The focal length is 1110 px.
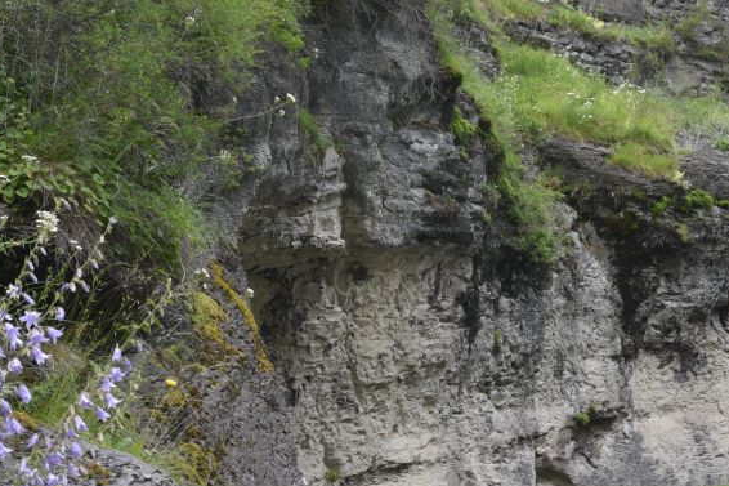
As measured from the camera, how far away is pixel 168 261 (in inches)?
256

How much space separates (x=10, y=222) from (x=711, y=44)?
18.0m

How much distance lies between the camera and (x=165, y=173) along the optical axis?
22.7ft

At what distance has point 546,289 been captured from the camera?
44.9 ft

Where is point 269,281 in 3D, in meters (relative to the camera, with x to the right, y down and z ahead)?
(-0.96, 0.40, 11.53)

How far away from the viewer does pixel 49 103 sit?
6122mm

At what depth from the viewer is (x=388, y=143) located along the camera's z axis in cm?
1169

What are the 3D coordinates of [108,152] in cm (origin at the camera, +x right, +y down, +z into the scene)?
(-142, -50, 639)

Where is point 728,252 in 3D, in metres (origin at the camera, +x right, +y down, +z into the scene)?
(5.11, 0.13, 15.26)

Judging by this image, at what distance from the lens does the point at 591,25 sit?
63.3 feet

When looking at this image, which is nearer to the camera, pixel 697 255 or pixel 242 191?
pixel 242 191

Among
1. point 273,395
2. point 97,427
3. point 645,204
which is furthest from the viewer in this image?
point 645,204

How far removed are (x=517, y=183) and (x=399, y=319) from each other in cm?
237

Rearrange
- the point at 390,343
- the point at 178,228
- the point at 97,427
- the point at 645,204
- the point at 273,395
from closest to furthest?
the point at 97,427 → the point at 178,228 → the point at 273,395 → the point at 390,343 → the point at 645,204

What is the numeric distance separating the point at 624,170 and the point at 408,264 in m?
4.06

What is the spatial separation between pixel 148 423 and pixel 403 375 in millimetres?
6803

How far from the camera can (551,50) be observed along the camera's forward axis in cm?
1839

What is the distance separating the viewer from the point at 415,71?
1184 centimetres

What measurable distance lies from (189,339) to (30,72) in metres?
1.74

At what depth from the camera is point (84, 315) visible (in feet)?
18.7

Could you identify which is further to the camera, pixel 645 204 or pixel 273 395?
pixel 645 204

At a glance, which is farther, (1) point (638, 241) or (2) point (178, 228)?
(1) point (638, 241)

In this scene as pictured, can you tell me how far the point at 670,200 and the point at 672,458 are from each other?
352cm
